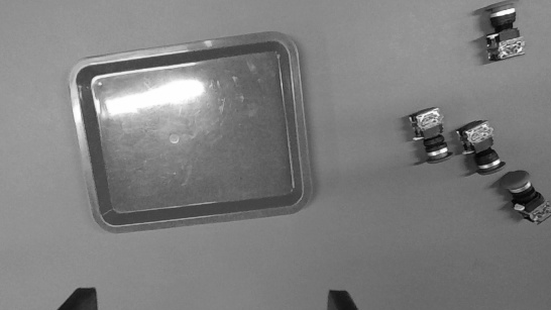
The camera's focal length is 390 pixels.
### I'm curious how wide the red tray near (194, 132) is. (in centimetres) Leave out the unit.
33.4

